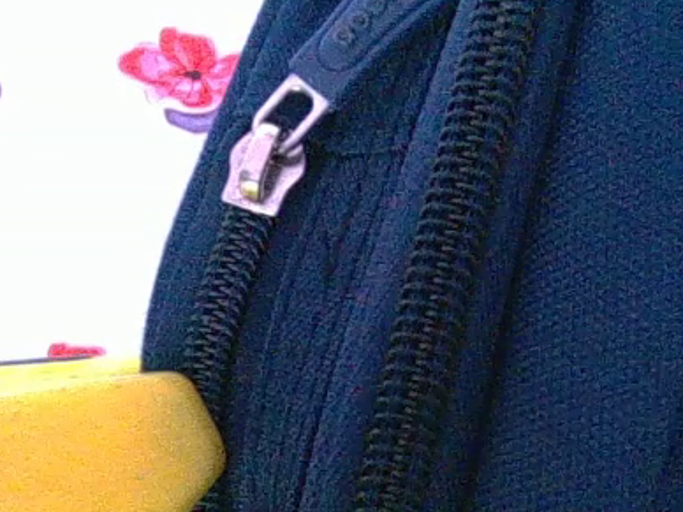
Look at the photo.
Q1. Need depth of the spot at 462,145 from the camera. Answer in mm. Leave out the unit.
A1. 76

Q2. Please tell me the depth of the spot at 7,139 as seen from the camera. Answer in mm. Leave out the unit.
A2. 567

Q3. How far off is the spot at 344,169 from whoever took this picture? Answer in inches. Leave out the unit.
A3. 3.7

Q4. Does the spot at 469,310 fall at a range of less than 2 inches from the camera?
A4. nope

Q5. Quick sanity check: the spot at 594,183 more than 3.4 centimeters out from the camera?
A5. yep

